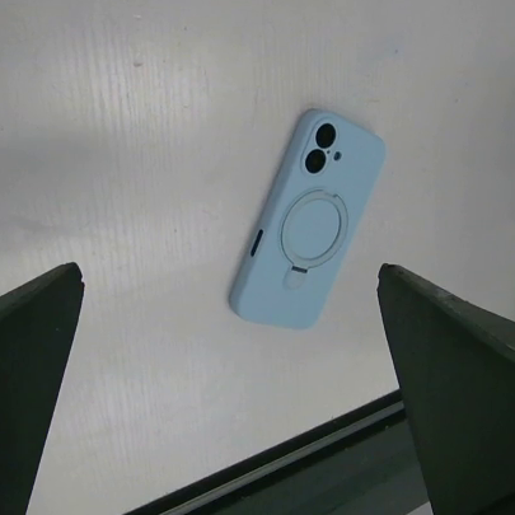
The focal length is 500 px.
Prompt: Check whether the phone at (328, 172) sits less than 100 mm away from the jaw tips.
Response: no

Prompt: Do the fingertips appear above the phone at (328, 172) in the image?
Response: no

